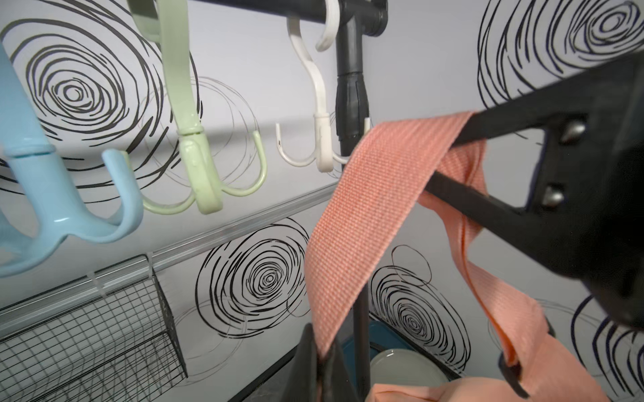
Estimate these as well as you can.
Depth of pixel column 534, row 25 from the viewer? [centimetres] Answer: 33 cm
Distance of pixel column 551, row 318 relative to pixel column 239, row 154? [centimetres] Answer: 67 cm
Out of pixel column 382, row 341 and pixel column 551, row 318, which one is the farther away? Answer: pixel column 382, row 341
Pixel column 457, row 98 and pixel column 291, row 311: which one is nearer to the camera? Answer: pixel column 457, row 98
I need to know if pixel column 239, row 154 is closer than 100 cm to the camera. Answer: yes
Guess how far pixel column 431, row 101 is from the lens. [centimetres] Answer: 47 cm
